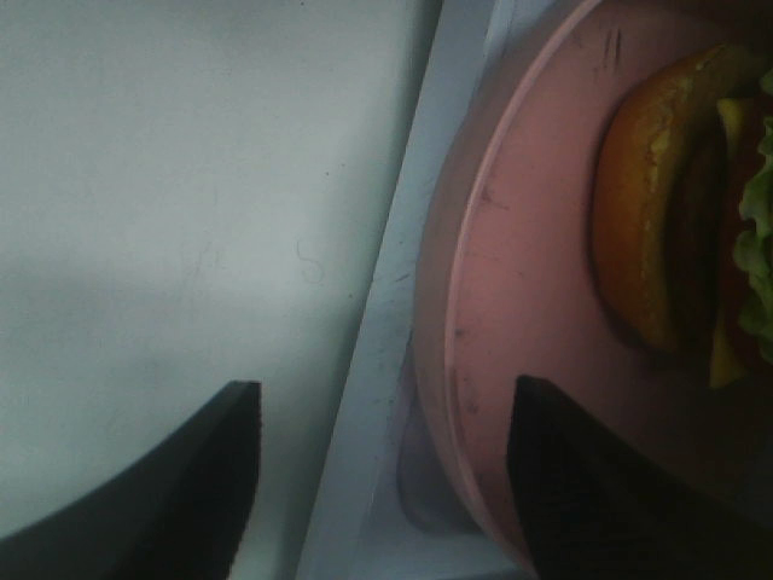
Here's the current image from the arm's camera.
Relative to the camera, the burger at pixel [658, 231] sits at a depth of 20.3 cm.
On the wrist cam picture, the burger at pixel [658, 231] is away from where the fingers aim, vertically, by 1.1 cm up.
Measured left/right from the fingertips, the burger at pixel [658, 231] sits 9.2 cm right.
